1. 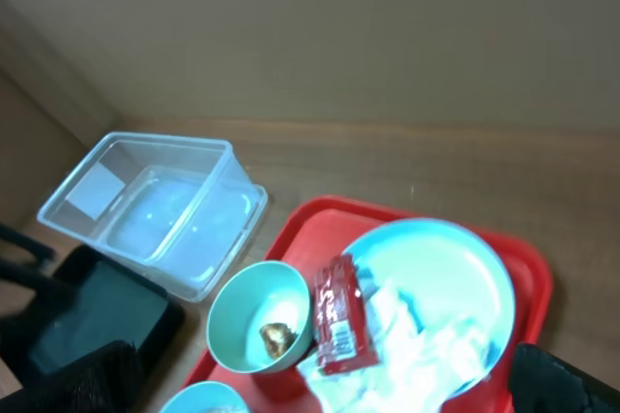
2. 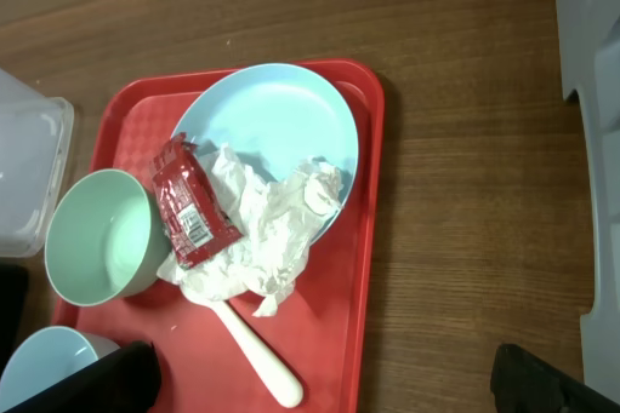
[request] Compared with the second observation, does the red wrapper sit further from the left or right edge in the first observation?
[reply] left
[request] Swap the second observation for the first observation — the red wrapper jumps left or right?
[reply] right
